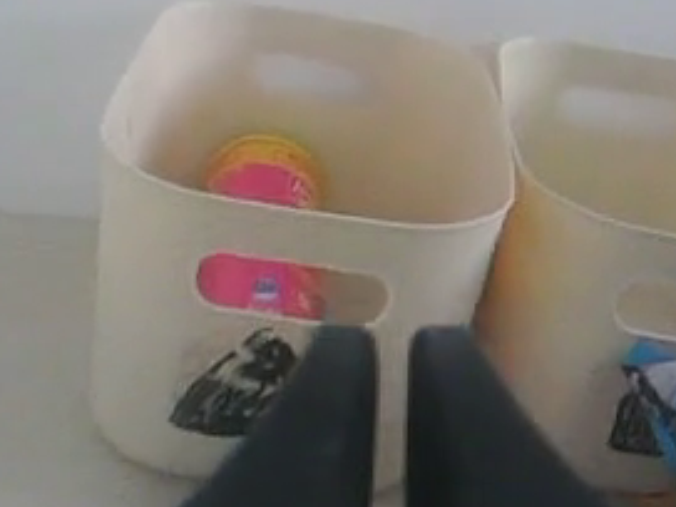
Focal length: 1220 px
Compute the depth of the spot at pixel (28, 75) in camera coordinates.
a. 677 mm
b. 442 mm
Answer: a
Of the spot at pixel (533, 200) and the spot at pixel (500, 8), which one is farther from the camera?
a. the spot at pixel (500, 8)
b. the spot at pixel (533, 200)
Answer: a
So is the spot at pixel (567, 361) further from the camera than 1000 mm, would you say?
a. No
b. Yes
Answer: a
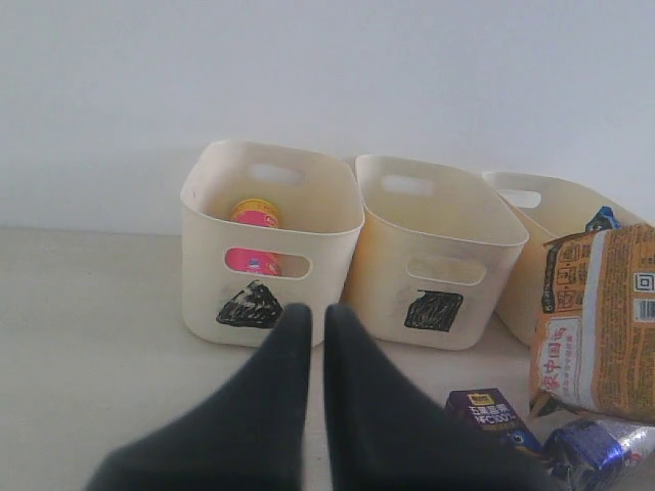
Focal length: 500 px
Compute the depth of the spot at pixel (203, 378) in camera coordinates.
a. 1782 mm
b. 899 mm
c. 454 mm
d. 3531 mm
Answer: c
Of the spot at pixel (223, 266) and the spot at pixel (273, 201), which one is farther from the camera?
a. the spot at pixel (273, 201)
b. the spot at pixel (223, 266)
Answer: a
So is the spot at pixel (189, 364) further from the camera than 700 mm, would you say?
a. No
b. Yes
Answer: a
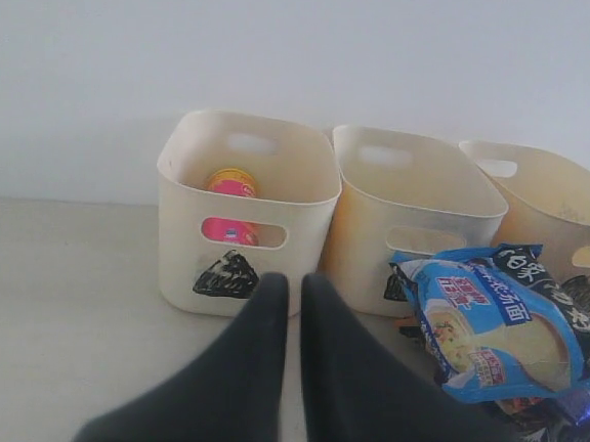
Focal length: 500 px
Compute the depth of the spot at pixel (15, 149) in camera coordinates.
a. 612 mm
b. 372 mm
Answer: a
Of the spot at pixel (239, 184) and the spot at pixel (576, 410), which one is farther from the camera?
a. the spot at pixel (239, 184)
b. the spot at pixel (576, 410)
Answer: a
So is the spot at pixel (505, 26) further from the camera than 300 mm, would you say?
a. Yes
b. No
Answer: a
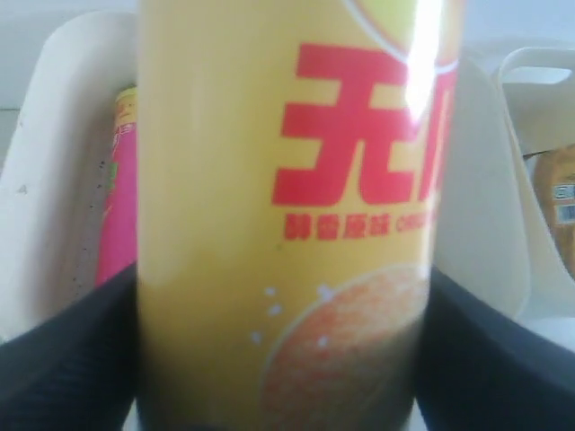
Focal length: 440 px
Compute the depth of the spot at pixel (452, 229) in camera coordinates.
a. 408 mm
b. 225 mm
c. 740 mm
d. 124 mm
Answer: a
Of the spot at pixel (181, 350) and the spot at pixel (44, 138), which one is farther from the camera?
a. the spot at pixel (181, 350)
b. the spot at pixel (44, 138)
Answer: b
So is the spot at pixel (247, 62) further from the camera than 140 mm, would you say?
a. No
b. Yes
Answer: a
